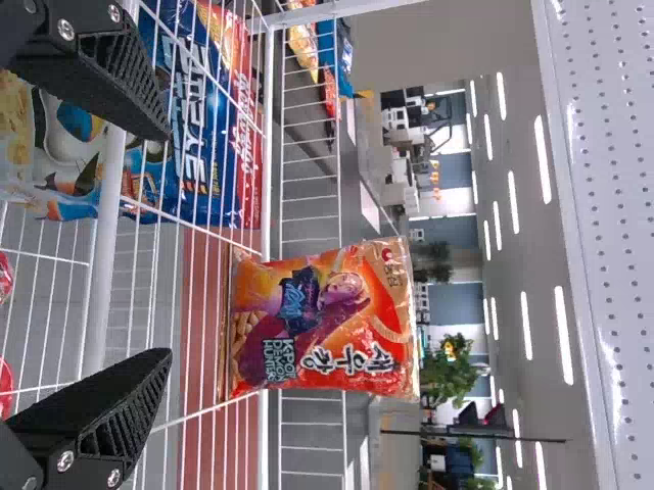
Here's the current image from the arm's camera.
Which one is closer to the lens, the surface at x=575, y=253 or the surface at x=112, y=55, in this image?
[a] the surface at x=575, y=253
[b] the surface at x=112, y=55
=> [b] the surface at x=112, y=55
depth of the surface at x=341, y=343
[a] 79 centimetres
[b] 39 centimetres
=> [b] 39 centimetres
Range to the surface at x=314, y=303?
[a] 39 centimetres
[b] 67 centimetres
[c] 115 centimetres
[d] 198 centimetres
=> [a] 39 centimetres
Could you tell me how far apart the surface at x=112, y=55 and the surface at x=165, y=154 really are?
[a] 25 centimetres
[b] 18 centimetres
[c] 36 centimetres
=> [c] 36 centimetres
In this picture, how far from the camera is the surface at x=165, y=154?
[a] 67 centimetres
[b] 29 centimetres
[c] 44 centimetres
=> [c] 44 centimetres
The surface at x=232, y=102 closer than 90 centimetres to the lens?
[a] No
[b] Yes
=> [b] Yes
